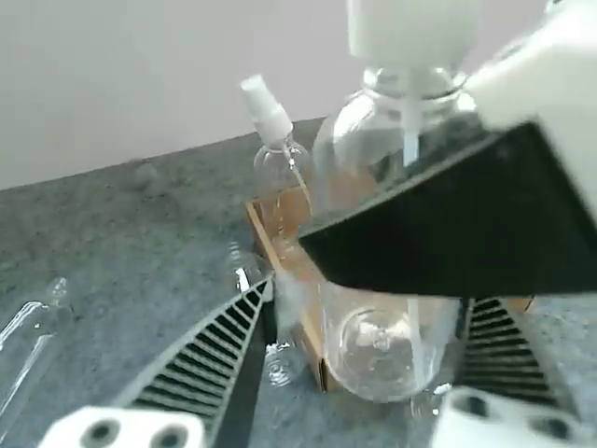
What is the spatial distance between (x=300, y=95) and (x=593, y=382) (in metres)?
0.400

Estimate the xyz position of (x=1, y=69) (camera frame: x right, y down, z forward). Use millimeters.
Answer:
(-298, -154, 421)

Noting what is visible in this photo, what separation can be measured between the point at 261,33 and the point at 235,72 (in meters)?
0.051

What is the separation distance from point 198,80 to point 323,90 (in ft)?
0.486

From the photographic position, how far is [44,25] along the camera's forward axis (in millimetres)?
405

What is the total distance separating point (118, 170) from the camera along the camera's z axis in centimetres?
49.7

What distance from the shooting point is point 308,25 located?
1.513 feet

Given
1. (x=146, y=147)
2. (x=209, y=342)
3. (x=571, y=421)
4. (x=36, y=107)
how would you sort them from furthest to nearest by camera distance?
(x=146, y=147)
(x=36, y=107)
(x=209, y=342)
(x=571, y=421)

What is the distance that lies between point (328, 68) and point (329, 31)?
0.137ft

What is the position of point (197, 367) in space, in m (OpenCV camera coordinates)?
(-0.022, 0.032, 0.093)

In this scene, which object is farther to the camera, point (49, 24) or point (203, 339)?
point (49, 24)

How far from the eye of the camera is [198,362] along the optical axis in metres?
0.094

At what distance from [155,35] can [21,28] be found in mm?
123

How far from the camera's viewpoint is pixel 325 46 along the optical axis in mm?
481

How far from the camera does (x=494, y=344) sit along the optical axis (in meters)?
0.087

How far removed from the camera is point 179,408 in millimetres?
82

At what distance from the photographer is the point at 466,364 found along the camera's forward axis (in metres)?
0.083

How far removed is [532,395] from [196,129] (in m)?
0.487

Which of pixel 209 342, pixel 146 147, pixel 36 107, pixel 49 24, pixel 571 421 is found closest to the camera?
pixel 571 421

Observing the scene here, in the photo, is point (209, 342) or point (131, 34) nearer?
point (209, 342)

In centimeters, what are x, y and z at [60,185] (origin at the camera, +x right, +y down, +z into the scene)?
(-27.3, -4.4, 48.6)

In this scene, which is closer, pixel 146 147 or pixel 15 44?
pixel 15 44

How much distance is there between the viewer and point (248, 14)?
0.441 meters
